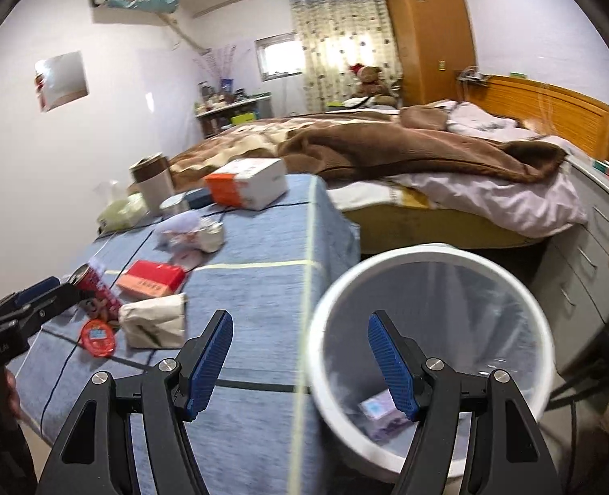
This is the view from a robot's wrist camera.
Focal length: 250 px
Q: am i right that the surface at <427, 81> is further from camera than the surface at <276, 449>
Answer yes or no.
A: yes
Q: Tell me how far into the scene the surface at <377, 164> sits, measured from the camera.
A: 68.2 cm
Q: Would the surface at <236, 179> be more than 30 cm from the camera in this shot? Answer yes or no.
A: yes
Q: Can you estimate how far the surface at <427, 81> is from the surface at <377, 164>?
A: 151.4 cm
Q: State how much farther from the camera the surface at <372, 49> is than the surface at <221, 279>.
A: 162.2 cm
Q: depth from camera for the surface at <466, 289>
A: 25.5 cm
